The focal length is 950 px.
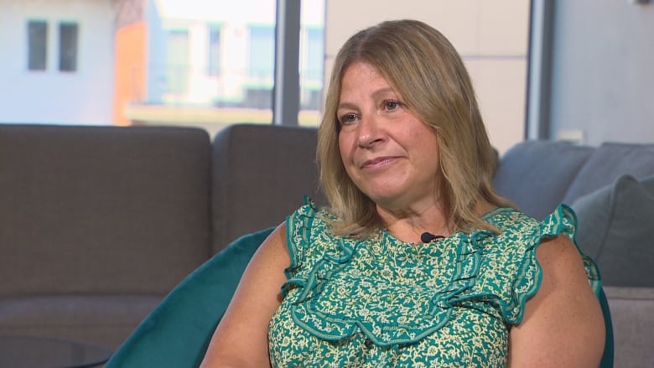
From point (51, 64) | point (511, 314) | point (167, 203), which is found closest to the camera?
point (511, 314)

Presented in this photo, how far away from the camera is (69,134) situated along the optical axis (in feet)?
11.3

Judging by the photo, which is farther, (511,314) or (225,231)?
(225,231)

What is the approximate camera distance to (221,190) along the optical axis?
11.6 feet

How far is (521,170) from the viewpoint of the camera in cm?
359

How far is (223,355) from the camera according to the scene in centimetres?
159

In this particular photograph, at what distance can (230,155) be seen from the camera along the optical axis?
3.52m

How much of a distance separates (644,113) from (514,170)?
0.53 metres

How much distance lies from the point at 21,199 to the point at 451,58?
216 centimetres

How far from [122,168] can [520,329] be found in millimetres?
2231

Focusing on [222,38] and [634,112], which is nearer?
[634,112]

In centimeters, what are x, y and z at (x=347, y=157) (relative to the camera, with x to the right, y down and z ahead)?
(4, -5, 169)

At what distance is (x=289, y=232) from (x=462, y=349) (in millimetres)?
402

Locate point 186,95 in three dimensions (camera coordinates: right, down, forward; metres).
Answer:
(-0.73, -0.46, 4.94)

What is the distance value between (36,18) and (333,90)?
340cm

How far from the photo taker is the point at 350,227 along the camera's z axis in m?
1.73

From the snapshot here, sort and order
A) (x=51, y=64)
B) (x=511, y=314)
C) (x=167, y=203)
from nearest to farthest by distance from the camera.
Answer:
(x=511, y=314), (x=167, y=203), (x=51, y=64)

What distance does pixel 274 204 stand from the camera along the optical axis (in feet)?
11.6

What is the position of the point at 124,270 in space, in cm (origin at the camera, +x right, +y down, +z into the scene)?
(-72, 31, 339)

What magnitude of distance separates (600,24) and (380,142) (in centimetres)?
284

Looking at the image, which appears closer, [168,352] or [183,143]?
[168,352]

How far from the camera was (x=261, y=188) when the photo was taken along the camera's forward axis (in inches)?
139

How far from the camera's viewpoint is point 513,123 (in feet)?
16.7
